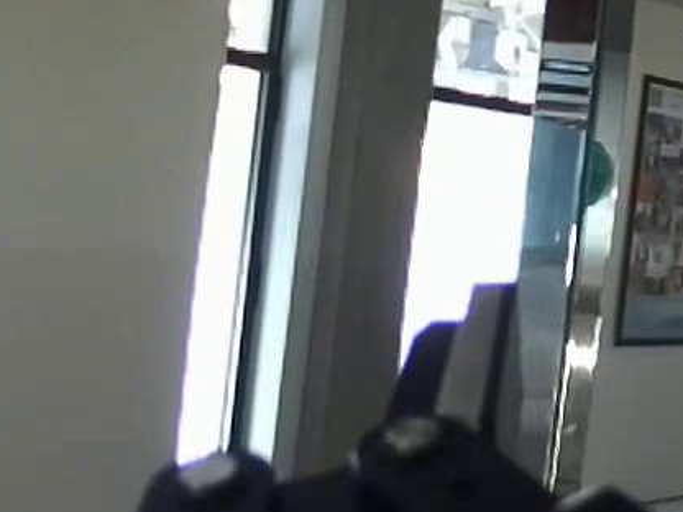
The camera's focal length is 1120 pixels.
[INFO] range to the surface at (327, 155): 4.04 m
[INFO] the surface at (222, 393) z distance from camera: 4.32 m
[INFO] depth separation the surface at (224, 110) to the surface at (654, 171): 0.88 m
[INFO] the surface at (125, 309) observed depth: 3.82 m
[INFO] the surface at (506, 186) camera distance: 4.85 m
